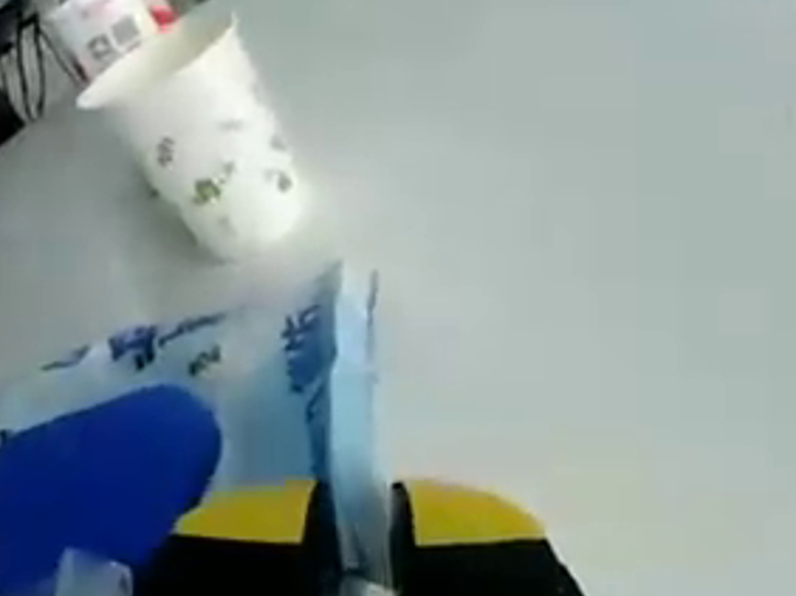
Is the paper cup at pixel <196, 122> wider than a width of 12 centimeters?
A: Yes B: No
B: No

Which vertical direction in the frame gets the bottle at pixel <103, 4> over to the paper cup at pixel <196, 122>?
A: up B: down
B: down

